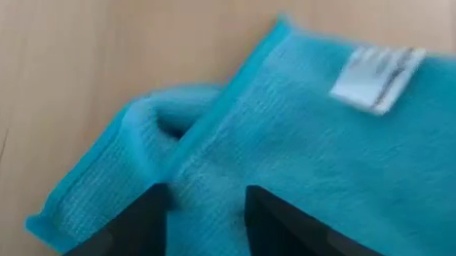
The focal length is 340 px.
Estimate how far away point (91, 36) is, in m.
0.131
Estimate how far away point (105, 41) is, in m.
0.132
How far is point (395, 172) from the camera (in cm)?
12.4
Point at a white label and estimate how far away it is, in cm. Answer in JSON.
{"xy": [376, 75], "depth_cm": 13.1}
